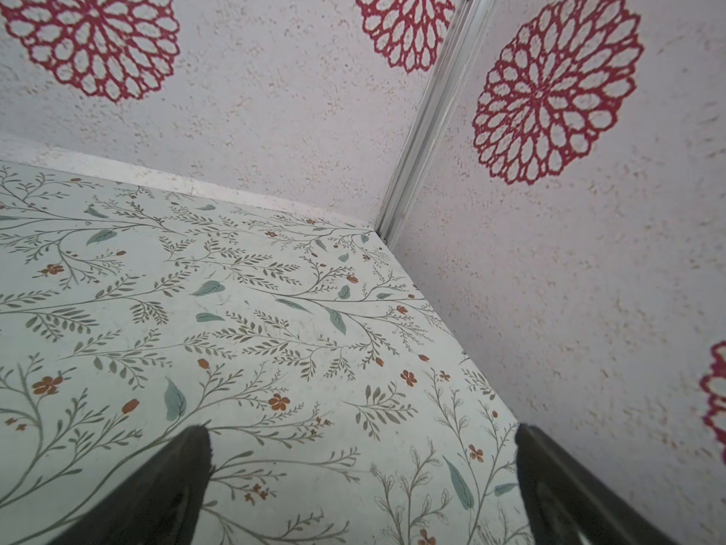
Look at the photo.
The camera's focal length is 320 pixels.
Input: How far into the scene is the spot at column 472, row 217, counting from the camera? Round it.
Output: Around 47 centimetres.
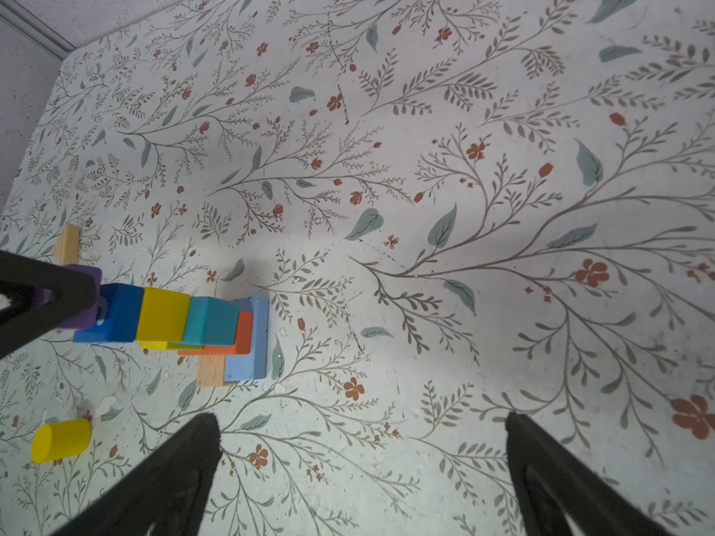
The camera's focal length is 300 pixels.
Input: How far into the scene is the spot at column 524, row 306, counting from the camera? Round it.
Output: Around 18 centimetres.
